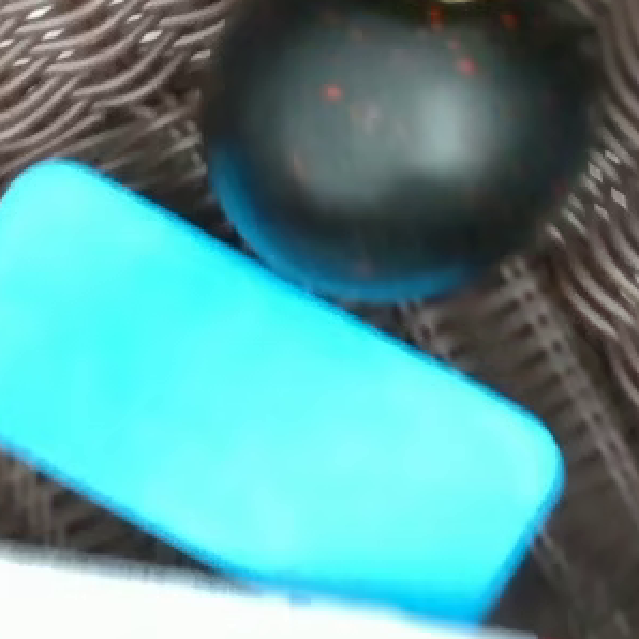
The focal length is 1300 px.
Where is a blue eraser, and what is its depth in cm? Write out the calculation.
Position in the image: (106, 342)
Edges: (170, 544), (307, 296)
Size in pixels = √((307 - 170)² + (544 - 296)²) = 283 px
Physical size ≈ 5.0 cm
Depth = focal length · physical size / size in pixels = 1300 · 5.0 / 283 = 23.0 cm
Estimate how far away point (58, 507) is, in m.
0.253
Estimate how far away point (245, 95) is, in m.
0.193
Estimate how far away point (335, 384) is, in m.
0.228
